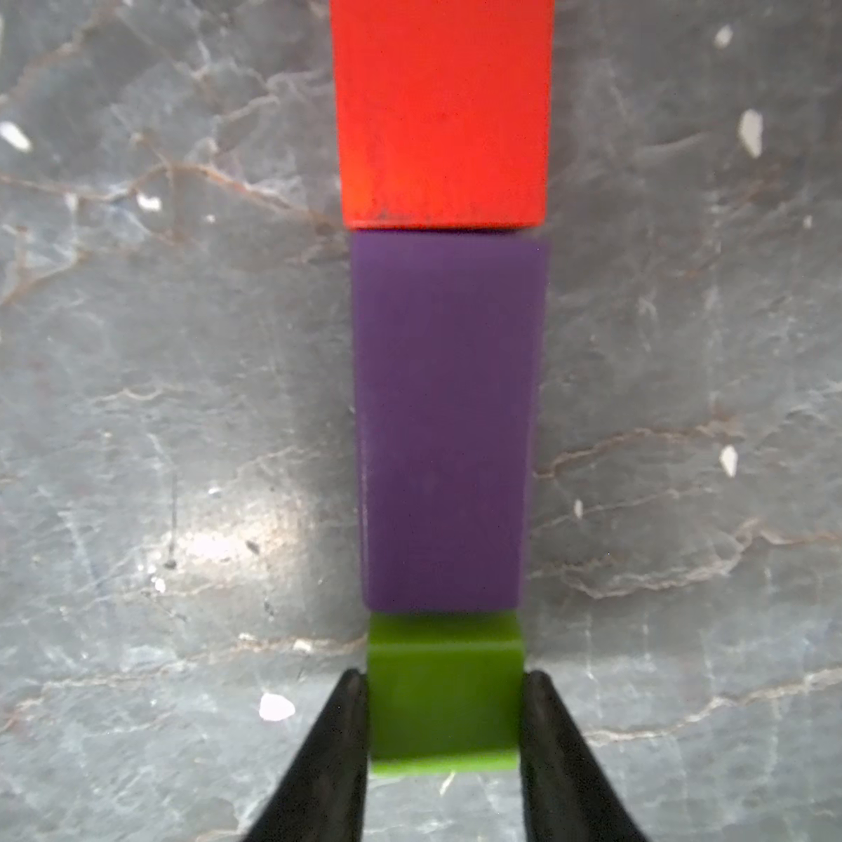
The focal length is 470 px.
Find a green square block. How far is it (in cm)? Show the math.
Pixel: (443, 693)
Edges: (444, 615), (446, 773)
Apparent size = sqrt((446 - 444)**2 + (773 - 615)**2) = 158 px
True size ~ 2.8 cm
Distance from the camera = focal length * true size / apparent size = 470 * 2.8 / 158 = 8.3 cm
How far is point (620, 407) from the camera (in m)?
0.093
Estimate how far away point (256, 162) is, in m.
0.078
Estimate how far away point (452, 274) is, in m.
0.069
